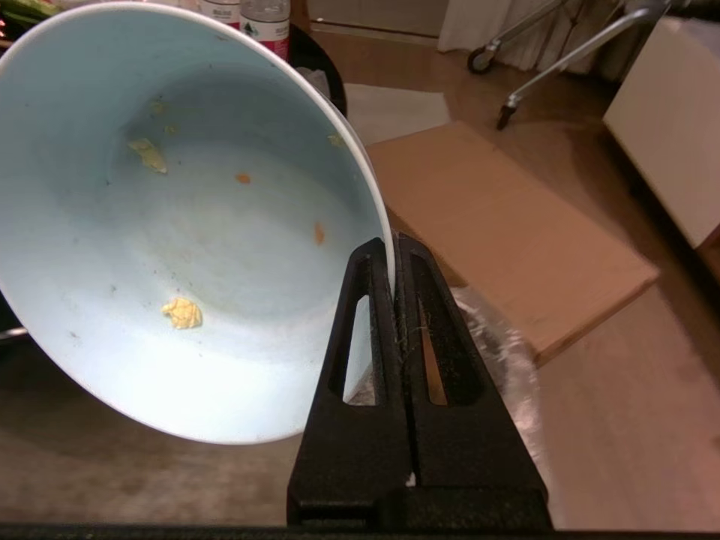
The camera depth at pixel (212, 299) is 0.207 m.
Pixel (688, 148) has a depth from the camera of 1.228 m.
Looking through the camera, pixel (233, 145) is about 0.183 m away.
